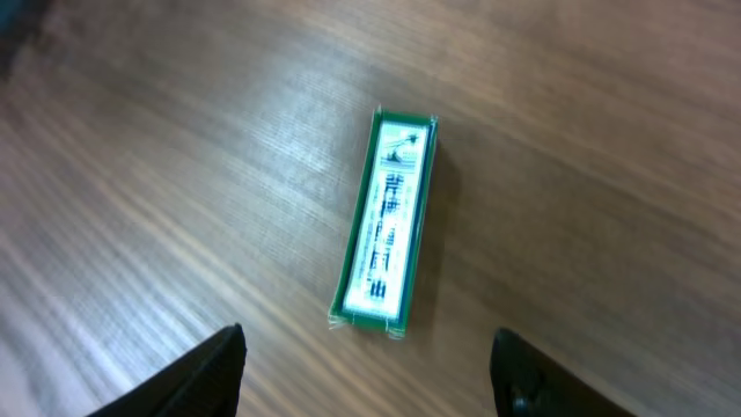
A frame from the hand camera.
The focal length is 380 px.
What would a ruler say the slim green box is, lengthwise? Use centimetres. ~9.3 cm
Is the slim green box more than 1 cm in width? yes
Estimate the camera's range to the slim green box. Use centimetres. ~15.2 cm
